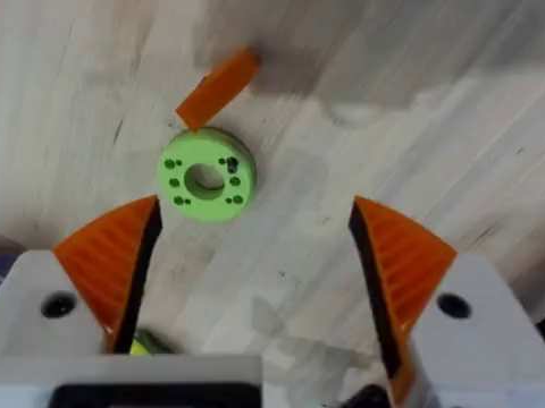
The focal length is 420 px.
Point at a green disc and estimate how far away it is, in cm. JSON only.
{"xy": [203, 152], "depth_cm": 35.8}
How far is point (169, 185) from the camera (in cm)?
38.2
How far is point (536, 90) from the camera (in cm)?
30.4
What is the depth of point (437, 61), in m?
0.307
